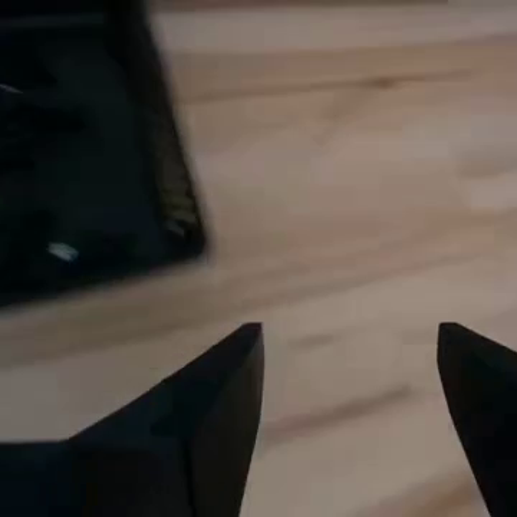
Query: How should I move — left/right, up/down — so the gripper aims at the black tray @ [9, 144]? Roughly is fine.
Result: left 15 centimetres, up 3 centimetres
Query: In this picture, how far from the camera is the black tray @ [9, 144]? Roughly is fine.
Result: 21 centimetres
